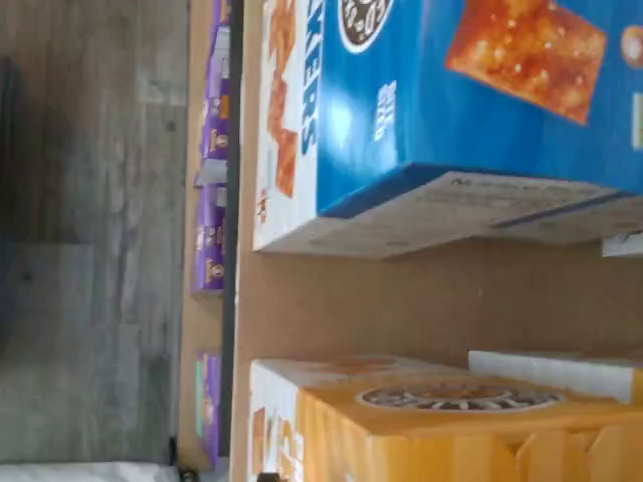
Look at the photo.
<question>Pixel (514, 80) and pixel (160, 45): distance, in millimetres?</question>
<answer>1032 millimetres.</answer>
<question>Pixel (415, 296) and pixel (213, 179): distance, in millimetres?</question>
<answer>597 millimetres.</answer>
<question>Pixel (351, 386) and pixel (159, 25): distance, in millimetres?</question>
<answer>1008 millimetres.</answer>
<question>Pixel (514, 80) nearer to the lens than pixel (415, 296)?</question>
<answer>Yes.</answer>
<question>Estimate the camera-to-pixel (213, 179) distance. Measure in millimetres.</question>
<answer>892 millimetres.</answer>
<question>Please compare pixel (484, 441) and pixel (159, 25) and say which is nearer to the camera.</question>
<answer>Pixel (484, 441).</answer>
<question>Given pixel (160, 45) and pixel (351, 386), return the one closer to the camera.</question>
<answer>Pixel (351, 386).</answer>
